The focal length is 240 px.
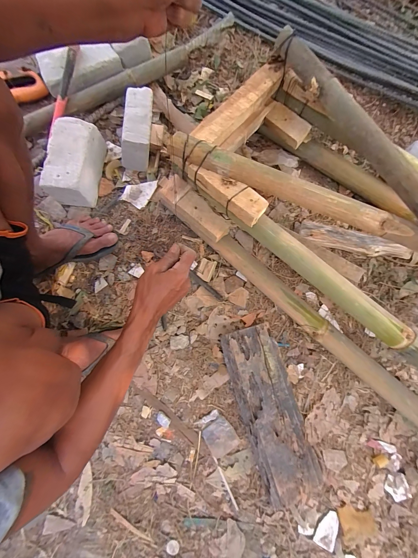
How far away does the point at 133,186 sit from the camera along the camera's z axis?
695 millimetres

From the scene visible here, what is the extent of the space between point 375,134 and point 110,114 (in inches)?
28.09

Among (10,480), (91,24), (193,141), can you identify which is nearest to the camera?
(10,480)

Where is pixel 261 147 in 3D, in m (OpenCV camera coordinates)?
(0.159, -0.396, 0.737)

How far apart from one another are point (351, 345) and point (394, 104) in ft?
2.444

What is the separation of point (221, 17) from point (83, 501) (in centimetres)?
140.8

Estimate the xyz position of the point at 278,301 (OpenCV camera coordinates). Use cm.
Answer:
(17.6, 5.6, 61.6)

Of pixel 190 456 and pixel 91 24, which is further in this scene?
pixel 190 456

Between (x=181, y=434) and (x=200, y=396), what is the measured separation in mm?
101

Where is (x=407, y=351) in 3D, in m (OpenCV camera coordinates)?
(0.407, 0.148, 0.500)

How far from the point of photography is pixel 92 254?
2.118ft

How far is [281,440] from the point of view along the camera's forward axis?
0.551 m

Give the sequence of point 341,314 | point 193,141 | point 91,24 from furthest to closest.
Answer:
1. point 341,314
2. point 193,141
3. point 91,24

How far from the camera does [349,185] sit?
2.266 feet

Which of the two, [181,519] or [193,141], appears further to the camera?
[181,519]

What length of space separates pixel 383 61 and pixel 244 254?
73.9 centimetres

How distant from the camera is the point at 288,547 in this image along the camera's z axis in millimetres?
564

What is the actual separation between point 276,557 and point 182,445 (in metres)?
0.315

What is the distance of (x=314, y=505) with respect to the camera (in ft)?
1.919

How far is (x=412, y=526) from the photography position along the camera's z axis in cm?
56.9

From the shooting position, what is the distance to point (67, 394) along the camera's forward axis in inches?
9.43

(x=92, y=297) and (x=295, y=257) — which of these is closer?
(x=295, y=257)

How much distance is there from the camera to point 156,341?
624mm
